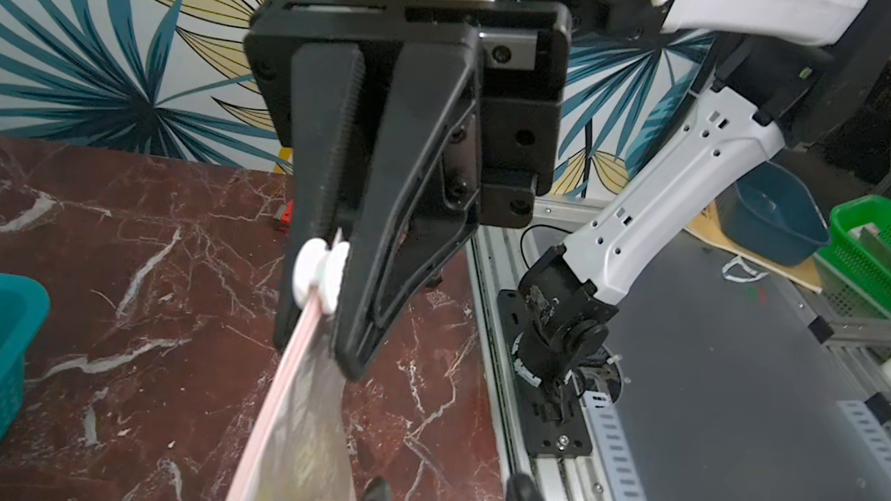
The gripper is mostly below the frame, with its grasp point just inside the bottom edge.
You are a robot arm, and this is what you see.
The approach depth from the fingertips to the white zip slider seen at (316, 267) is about 0.03m.
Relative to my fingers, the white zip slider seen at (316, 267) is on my left.
